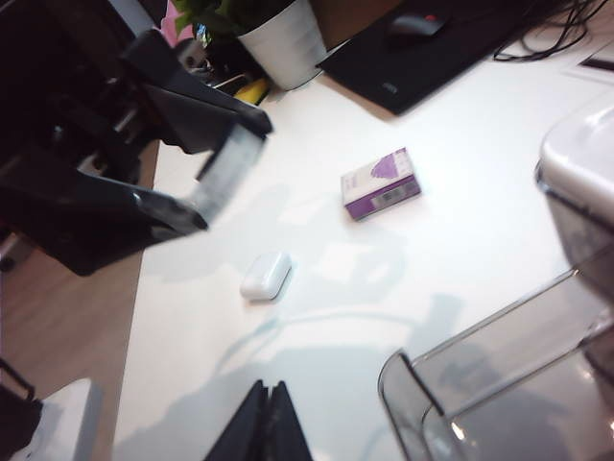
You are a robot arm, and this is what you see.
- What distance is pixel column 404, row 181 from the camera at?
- Roughly 407 millimetres
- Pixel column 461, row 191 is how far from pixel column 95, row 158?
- Roughly 296 millimetres
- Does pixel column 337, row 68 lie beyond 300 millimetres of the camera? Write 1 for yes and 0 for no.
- 1
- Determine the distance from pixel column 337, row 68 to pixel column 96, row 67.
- Roughly 569 millimetres
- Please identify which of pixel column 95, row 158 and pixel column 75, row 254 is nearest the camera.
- Pixel column 75, row 254
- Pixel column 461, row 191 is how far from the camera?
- Roughly 392 millimetres
